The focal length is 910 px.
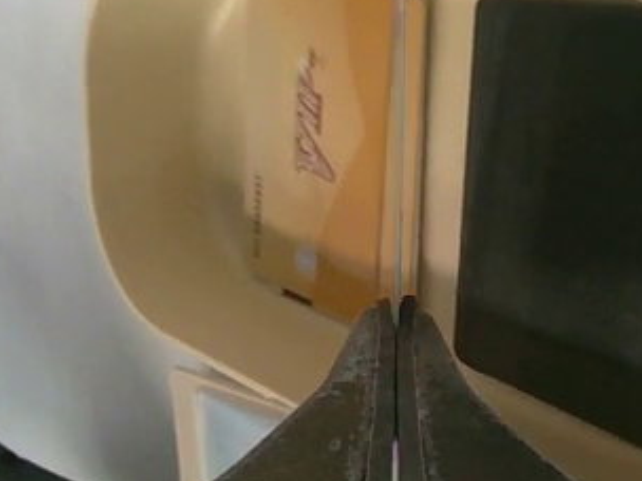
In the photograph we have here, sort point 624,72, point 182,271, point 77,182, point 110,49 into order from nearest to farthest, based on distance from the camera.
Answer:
point 624,72 < point 110,49 < point 182,271 < point 77,182

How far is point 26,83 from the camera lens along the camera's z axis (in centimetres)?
37.4

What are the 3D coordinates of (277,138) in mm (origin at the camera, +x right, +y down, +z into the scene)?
(-11, -28, 248)

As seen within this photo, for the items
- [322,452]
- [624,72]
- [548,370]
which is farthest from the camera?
[548,370]

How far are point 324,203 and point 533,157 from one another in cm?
6.7

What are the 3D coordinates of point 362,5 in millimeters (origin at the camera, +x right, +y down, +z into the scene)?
(10, -56, 214)

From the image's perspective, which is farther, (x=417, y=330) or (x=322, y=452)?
(x=417, y=330)

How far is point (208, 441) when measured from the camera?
299 mm

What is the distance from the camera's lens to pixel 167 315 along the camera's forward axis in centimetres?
25.1

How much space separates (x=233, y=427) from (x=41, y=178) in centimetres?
15.2

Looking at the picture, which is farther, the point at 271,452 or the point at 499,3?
the point at 499,3

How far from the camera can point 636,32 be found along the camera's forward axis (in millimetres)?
166

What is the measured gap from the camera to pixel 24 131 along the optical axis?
15.07 inches

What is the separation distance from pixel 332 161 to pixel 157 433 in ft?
0.53

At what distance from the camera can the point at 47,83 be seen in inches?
14.15

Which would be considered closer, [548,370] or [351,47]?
[548,370]

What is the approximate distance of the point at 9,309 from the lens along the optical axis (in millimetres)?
431

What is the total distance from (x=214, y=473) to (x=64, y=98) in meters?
0.15

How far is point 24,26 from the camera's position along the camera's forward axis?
0.37 meters

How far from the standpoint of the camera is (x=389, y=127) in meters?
0.22

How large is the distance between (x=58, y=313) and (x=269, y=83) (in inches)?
7.51

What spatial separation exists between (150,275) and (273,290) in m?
0.03

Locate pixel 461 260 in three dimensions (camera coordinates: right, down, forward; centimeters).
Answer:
(3.3, 0.5, 21.1)
